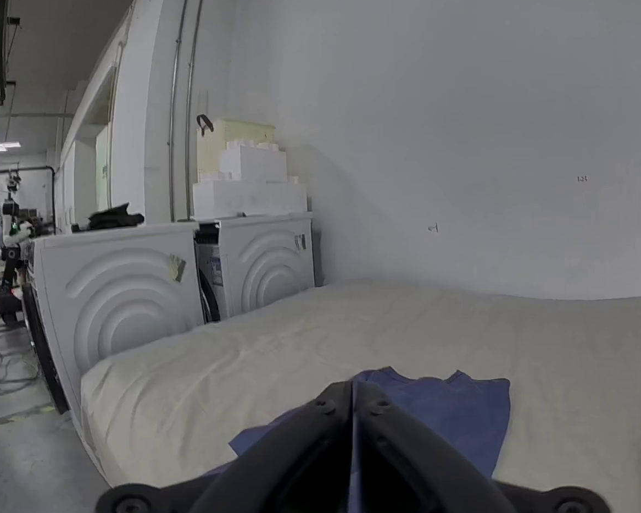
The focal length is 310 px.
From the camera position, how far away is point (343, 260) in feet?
5.308

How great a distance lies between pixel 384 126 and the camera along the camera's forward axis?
136.3 centimetres

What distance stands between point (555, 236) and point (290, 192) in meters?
1.198

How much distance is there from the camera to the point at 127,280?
829 mm

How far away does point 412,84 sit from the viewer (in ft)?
4.072

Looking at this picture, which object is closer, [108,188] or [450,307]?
[450,307]

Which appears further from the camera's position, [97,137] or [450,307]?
[97,137]

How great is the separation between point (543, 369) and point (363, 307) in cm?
63.4

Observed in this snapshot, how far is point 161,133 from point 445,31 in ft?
5.528

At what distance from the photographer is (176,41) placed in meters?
1.631

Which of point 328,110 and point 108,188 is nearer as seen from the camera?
point 328,110

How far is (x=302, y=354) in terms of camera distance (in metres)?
0.720

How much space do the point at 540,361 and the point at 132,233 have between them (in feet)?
3.688

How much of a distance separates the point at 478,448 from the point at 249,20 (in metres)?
2.654

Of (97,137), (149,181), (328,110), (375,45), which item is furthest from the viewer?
(97,137)

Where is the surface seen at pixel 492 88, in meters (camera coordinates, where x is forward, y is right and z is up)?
(1.024, 0.695, 0.697)

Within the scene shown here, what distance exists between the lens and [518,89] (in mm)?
959

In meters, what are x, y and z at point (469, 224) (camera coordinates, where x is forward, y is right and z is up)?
(1.185, 0.614, 0.134)

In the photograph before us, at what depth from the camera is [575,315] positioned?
28.80 inches

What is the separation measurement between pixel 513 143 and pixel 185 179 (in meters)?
1.842

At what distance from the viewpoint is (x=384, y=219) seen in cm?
143.5

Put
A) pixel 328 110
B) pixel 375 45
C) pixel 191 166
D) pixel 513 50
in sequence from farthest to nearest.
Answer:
pixel 191 166 → pixel 328 110 → pixel 375 45 → pixel 513 50

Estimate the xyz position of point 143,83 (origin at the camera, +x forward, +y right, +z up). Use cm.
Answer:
(161.3, -117.2, 109.0)
